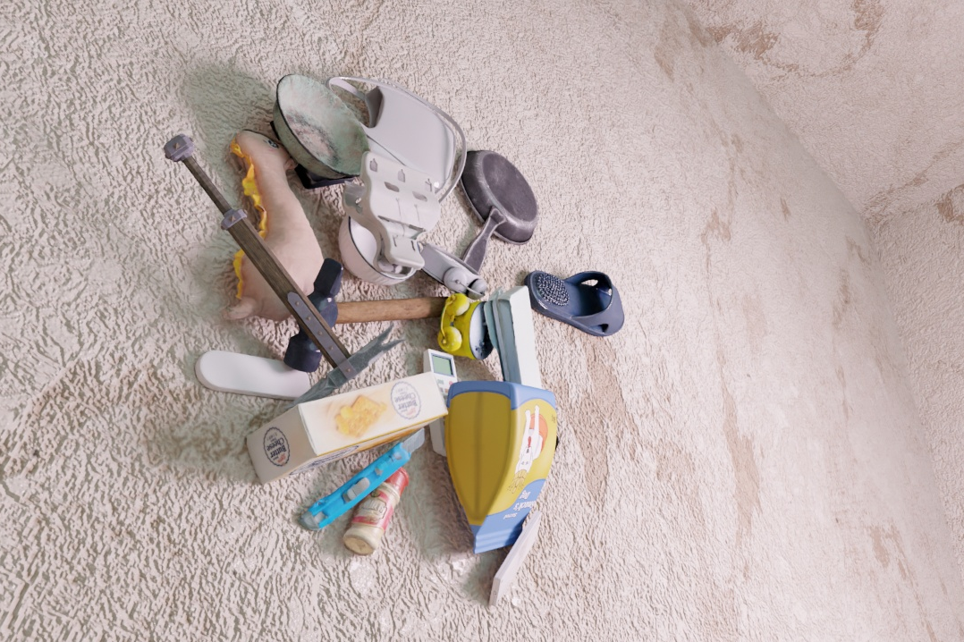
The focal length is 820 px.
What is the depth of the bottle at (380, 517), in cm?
92.7
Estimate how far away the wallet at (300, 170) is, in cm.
111.2
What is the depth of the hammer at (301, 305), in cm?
87.1
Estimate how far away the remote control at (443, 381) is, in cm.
108.6
